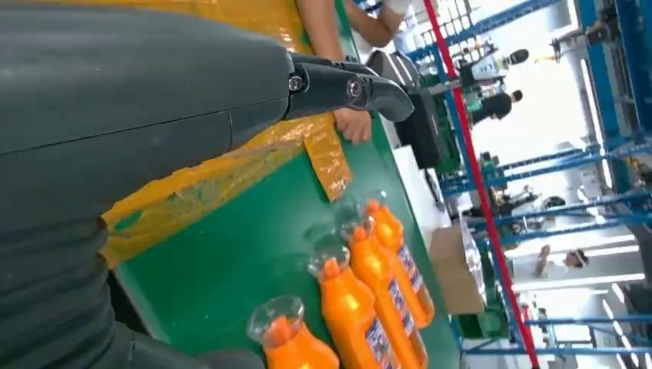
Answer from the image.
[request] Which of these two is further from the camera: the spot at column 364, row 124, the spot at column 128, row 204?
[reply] The more distant is the spot at column 364, row 124.
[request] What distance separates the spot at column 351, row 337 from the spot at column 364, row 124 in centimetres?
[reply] About 40.1cm.
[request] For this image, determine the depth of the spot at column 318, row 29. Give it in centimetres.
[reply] It's about 61.3cm away.
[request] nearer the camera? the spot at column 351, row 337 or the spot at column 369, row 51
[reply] the spot at column 351, row 337
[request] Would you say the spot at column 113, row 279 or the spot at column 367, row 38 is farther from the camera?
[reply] The spot at column 367, row 38 is further.
